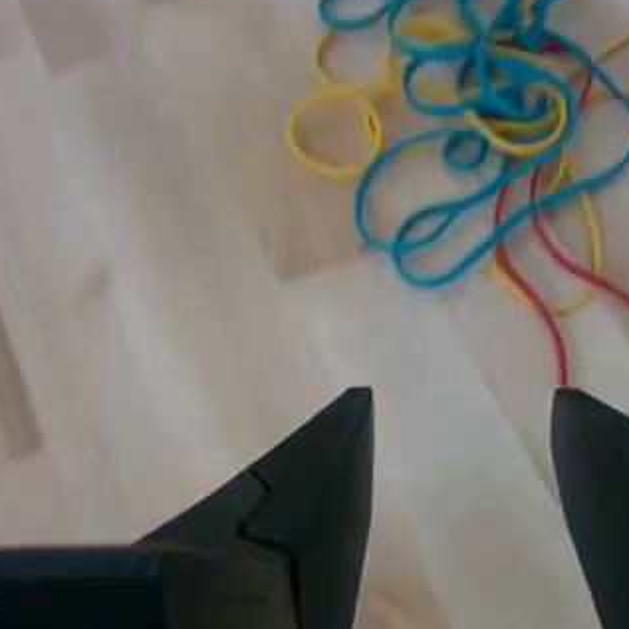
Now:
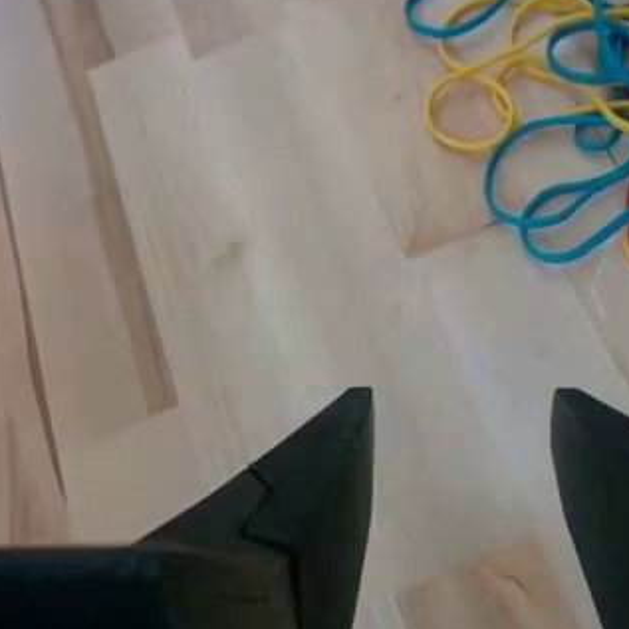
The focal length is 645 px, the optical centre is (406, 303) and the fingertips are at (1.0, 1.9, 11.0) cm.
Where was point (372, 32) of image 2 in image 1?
[238, 47]
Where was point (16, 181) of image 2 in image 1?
out of view
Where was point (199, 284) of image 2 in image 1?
[63, 318]
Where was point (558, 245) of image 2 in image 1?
[431, 268]
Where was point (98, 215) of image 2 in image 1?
out of view
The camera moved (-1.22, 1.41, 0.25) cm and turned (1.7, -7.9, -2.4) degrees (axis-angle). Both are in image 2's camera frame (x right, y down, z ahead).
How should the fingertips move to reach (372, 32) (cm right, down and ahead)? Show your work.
Same point in image 1: (238, 47)
Lens distortion: small
With the camera's turn undone = (238, 47) rotated by (-1.7, 7.9, 2.4) degrees = (342, 70)
Shift in y = 70 − 32 = 38 px
Pixels from centre = 70 − 303 = -233 px
Depth = (focal length × move down − pixels from centre × move ahead) / shift = (645 × 1.41 − (-233) × 0.25) / 38 = (909.45 − (-58.25)) / 38 = 967.7 / 38 = 25.5 cm
Right of the camera = (x − centre x) × depth / focal length = (372 − 406) × 25.5 / 645 = -1.3 cm
Down from the camera = (y − centre y) × depth / focal length = (32 − 303) × 25.5 / 645 = -10.7 cm
From the fingertips = (right, down, depth) − fingertips = (-1.3, -10.7, 25.5) − (1.0, 1.9, 11.0) = (-2.3, -12.6, 14.5) cm
Between the fingers? no
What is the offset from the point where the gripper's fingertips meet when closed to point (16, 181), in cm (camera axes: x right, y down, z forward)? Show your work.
Same point in image 1: out of view, so can't triangulate
Estimated depth ≈ 25.3 cm
Right of the camera ≈ -15.5 cm
Down from the camera ≈ -4.9 cm
From the fingertips = (right, down, depth) − fingertips = (-15.5, -4.9, 25.3) − (1.0, 1.9, 11.0) = (-16.5, -6.8, 14.3) cm
Between the fingers? no
